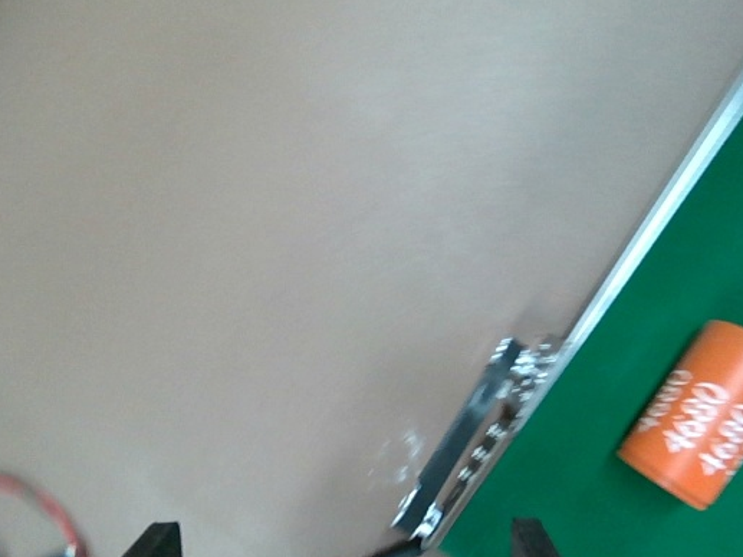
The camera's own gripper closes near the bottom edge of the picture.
How far apart sideways are the gripper tips and the orange cylinder, and in what direction? (Unit: cm)
Answer:
right by 16.6
After a 7.5cm push forward along its pointing axis, is the end effector still shy of the orange cylinder? Yes or no?
Answer:
Yes.
Point the gripper at the orange cylinder: going by the camera picture, up or down?
Answer:
up
